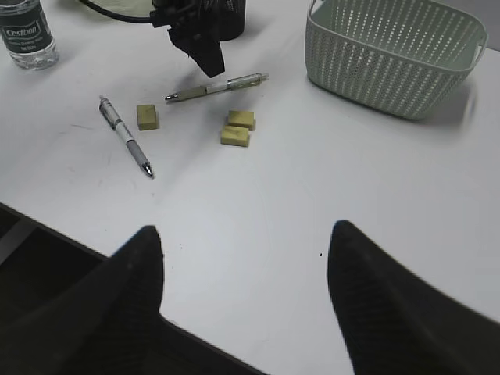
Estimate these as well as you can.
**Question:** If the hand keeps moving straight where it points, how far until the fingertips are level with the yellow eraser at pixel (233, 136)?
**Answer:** 32.0 centimeters

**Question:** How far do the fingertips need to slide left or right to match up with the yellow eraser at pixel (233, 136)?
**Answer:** 1.1 centimeters left

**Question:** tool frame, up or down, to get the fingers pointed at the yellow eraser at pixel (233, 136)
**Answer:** down

